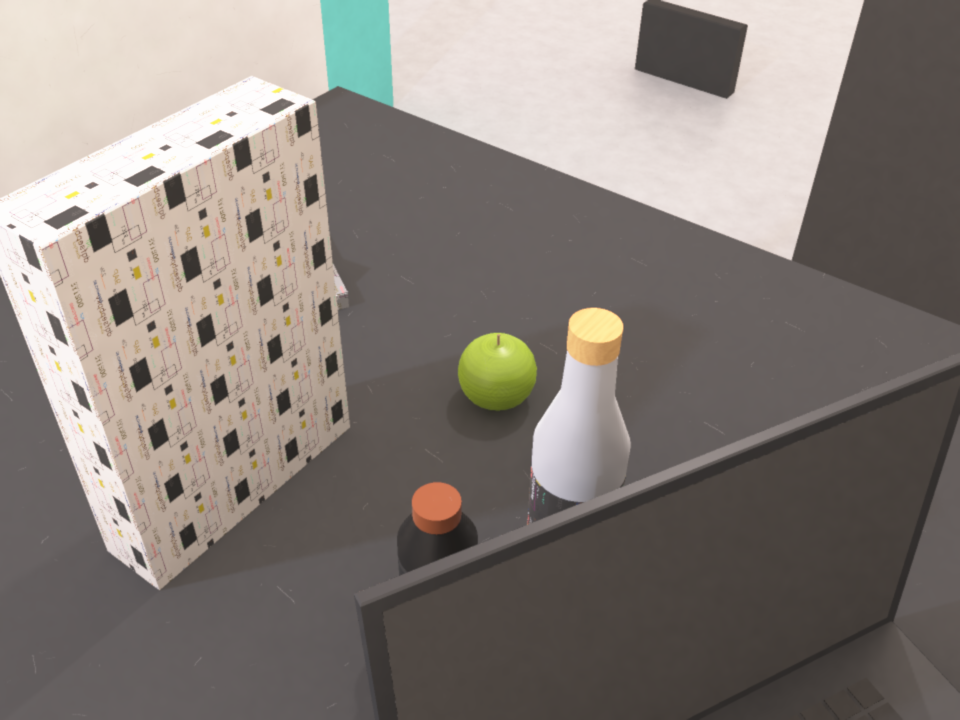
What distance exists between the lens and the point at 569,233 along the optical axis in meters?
1.02

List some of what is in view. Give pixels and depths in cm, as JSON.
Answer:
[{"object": "box", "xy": [184, 318], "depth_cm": 59.3}]

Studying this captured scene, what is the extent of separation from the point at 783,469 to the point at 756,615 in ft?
0.38

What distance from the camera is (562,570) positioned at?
45.9cm

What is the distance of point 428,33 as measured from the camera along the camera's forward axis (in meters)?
3.60

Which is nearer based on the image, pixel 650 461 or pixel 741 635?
pixel 741 635

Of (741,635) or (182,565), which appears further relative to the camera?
(182,565)

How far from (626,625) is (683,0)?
377.6 centimetres

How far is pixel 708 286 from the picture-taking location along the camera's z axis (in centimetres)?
95.2

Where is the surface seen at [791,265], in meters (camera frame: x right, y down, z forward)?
(0.312, -0.095, 0.980)

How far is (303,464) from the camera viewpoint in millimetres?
768

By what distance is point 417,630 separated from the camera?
0.43 metres

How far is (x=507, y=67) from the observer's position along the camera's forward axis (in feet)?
11.17

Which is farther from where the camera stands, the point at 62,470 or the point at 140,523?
the point at 62,470

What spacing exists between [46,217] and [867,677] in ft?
1.84

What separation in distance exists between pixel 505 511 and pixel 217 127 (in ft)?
1.14

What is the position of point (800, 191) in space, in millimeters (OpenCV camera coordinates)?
(926, -487, 2832)

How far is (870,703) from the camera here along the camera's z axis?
0.61 m
